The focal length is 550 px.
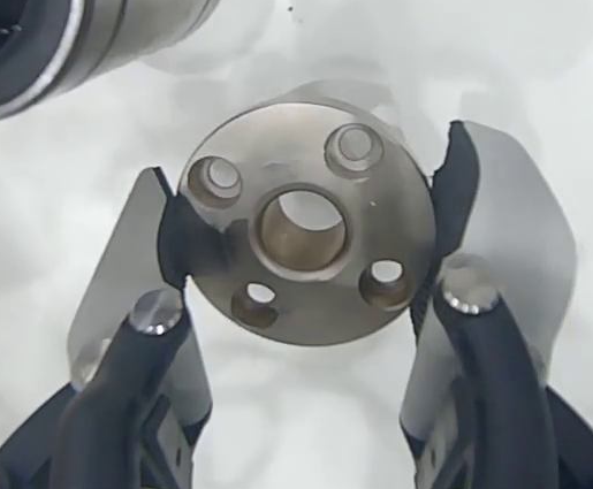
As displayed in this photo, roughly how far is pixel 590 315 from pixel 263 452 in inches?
4.82

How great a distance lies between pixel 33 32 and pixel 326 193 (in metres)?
0.058

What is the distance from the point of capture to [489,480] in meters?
0.067

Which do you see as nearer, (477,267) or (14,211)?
(477,267)

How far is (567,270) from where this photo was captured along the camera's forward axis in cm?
9.1

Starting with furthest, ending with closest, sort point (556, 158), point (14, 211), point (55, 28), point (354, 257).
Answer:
point (14, 211) > point (556, 158) > point (354, 257) > point (55, 28)

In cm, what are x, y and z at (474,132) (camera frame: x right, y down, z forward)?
(3.4, -2.2, 10.5)

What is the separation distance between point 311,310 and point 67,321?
0.110 metres

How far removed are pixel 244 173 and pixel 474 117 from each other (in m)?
0.063

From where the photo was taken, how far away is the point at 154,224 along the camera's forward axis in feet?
0.349

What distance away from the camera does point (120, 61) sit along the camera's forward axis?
9.7 cm

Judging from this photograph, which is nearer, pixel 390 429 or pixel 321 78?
pixel 321 78

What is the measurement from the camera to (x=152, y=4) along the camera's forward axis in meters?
0.090

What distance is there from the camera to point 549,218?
0.304 feet

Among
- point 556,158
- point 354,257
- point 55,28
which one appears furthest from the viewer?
point 556,158

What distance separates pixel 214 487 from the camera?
0.222 meters

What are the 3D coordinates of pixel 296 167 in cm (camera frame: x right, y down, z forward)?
(-0.1, -1.5, 10.7)

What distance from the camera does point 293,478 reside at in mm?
212

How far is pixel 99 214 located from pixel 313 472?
12.0 centimetres

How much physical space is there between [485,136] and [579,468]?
2.34 inches

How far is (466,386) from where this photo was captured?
78 millimetres

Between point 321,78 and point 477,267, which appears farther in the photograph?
point 321,78

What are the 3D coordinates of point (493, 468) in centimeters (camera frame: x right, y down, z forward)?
(2.4, 2.7, 6.8)
